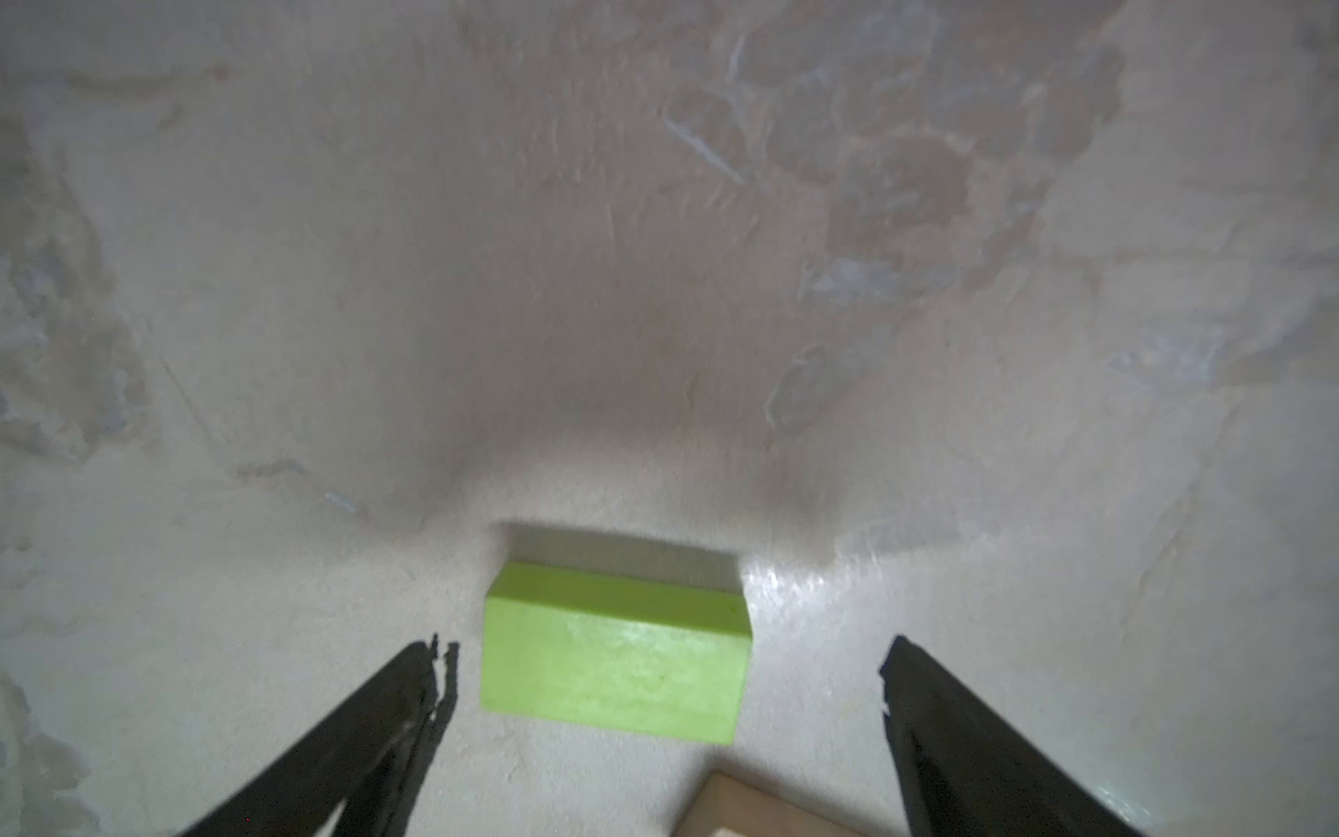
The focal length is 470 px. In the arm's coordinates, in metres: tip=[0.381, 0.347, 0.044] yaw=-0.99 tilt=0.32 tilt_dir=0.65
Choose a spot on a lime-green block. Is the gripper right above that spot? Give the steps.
Lime-green block: at (611, 652)
Spot straight below the gripper: (665, 650)
Gap right in the picture ≈ -0.013 m
Gap up in the picture ≈ -0.001 m
Picture right, in the arm's axes = (cos(yaw), sin(yaw)) = (cos(-0.99), sin(-0.99)) = (0.549, -0.836)
Picture up, in the arm's axes = (-sin(yaw), cos(yaw)) = (0.836, 0.549)
Move = gap right · picture right + gap up · picture up = -0.013 · (0.549, -0.836) + (-0.001) · (0.836, 0.549) = (-0.008, 0.010) m
Goal = tip + move = (0.381, 0.347) + (-0.008, 0.010) = (0.373, 0.357) m
Distance to move = √((-0.008)² + 0.010²) = 0.013 m
Lined up (within 0.02 m)? 0.013 < 0.02, so yes
